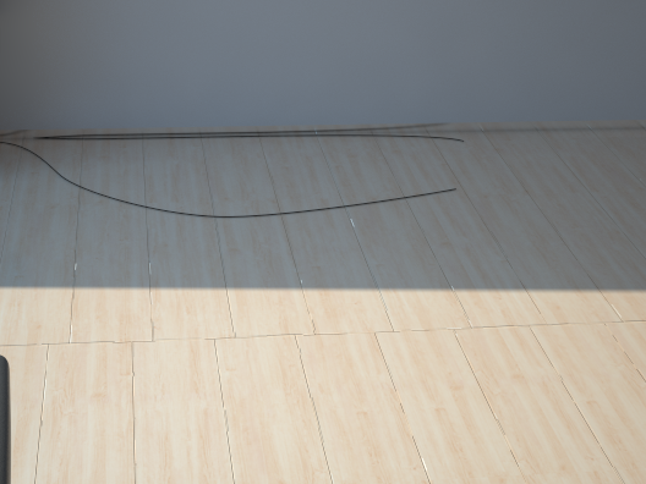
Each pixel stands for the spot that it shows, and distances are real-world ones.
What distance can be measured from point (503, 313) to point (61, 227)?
5.22 ft

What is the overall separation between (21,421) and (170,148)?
191 centimetres

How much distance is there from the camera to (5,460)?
1670 millimetres

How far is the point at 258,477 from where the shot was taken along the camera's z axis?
2737 mm

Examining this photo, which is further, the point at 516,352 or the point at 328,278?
the point at 328,278

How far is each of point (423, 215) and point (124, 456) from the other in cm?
175

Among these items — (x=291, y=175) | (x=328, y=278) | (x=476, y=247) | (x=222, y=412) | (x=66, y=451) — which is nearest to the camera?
(x=66, y=451)

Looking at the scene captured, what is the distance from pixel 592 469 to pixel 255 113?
2.40 metres

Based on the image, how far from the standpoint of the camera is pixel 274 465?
2.78m

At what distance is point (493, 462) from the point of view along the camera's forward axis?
2.85m

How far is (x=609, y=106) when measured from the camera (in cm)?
496

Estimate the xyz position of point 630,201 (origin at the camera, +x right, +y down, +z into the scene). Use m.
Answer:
(1.20, -0.16, 4.34)

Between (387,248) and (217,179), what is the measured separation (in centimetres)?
83

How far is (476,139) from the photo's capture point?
482cm

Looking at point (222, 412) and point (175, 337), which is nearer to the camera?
point (222, 412)

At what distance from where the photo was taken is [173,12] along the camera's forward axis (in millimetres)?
4439

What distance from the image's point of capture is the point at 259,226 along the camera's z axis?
13.0 ft

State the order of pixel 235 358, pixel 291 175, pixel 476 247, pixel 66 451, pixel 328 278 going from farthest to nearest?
pixel 291 175, pixel 476 247, pixel 328 278, pixel 235 358, pixel 66 451

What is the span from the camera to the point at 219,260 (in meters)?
3.73

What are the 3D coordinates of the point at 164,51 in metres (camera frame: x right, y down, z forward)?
(-0.65, -0.78, 4.51)

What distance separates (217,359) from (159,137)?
67.1 inches

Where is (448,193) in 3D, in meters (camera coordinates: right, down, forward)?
(0.49, -0.19, 4.31)

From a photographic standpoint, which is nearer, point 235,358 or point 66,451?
point 66,451
